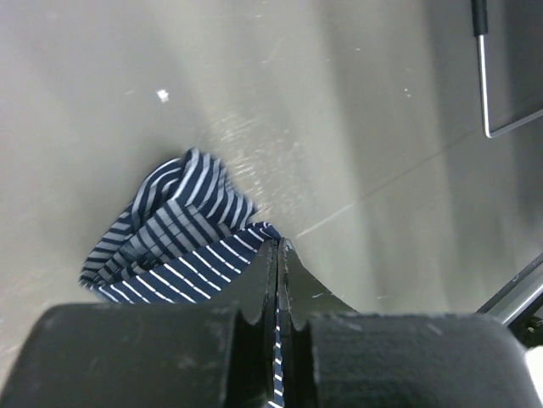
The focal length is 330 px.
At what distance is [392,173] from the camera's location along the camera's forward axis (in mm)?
264

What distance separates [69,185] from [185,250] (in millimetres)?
69

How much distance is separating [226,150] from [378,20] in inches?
5.80

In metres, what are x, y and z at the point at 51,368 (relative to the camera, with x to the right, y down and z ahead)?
(-0.021, 0.015, 0.031)

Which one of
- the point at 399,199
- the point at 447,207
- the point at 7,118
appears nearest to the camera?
the point at 7,118

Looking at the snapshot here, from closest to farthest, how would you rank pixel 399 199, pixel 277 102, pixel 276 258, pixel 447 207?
pixel 276 258
pixel 277 102
pixel 399 199
pixel 447 207

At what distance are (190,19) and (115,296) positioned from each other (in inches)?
6.06

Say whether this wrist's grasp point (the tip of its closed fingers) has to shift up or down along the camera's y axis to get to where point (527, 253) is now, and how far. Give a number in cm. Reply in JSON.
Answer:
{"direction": "down", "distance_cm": 3.6}

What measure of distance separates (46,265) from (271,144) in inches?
5.64

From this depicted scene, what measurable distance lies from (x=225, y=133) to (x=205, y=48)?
4.9 cm

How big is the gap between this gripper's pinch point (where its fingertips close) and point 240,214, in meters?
0.038

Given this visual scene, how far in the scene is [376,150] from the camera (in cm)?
25.3

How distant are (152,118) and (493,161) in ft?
1.010

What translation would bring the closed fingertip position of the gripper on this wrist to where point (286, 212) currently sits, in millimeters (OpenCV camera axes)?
(6, -13, 78)

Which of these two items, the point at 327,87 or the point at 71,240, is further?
the point at 327,87

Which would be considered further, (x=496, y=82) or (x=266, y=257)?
(x=496, y=82)

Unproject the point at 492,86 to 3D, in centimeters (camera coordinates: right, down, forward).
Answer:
(19.7, -10.7, 29.8)

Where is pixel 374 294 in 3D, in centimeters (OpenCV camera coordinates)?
(8.2, 7.5, 27.5)

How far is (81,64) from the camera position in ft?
0.538

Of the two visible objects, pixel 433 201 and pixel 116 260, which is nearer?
pixel 116 260

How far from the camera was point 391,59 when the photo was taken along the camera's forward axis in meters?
0.246

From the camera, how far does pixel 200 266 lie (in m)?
0.166

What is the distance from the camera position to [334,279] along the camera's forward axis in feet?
0.836

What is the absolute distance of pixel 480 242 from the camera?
1.071 ft

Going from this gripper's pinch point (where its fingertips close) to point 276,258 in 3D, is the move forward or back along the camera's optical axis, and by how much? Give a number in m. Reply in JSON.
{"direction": "back", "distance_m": 0.032}

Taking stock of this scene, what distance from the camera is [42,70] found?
15.8 cm

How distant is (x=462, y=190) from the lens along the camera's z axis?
0.303 metres
